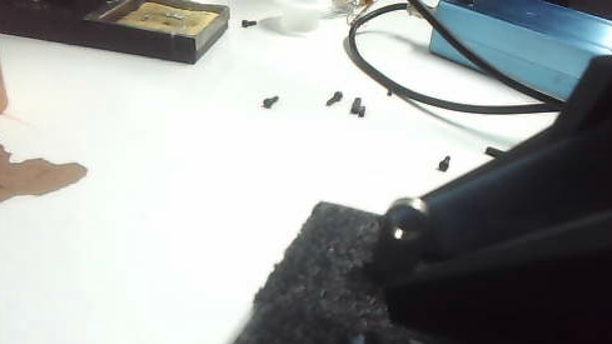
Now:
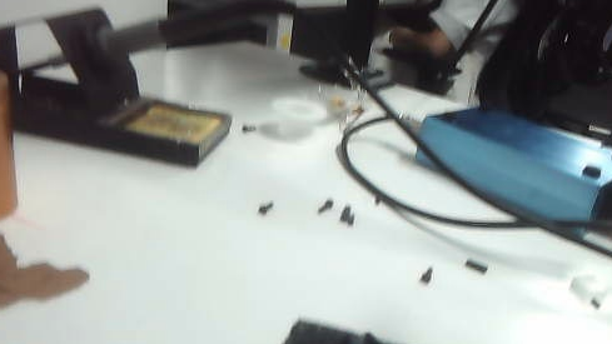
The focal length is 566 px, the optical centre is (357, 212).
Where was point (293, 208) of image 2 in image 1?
[300, 101]
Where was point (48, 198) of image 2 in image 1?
[39, 97]
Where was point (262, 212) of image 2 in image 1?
[266, 105]
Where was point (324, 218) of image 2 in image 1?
[333, 110]
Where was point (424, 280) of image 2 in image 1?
[442, 168]
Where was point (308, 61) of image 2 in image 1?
out of view
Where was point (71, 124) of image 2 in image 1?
[58, 20]
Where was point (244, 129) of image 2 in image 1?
[244, 23]
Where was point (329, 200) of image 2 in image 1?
[338, 93]
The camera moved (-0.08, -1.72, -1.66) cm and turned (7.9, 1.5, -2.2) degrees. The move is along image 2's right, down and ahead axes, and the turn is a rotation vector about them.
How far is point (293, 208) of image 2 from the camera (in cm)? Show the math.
Same point in image 1: (300, 101)
Lens distortion: small
With the camera's turn undone = (300, 101) rotated by (-7.9, -1.5, 2.2) degrees = (289, 178)
Disparity in y = 178 - 208 = -30 px
Pixels from centre = 178 - 212 = -34 px
Depth = (focal length · move down - pixels from centre · move ahead) / disparity = (566 · (-1.72) - (-34) · (-1.66)) / (-30) = (-973.52 - 56.44) / (-30) = -1029.96 / (-30) = 34.3 cm
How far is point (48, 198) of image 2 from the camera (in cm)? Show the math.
Same point in image 1: (39, 97)
Lens distortion: small
With the camera's turn undone = (39, 97) rotated by (-7.9, -1.5, 2.2) degrees = (29, 163)
Disparity in y = 163 - 198 = -35 px
Pixels from centre = 163 - 212 = -49 px
Depth = (focal length · move down - pixels from centre · move ahead) / disparity = (566 · (-1.72) - (-49) · (-1.66)) / (-35) = (-973.52 - 81.34) / (-35) = -1054.86 / (-35) = 30.1 cm
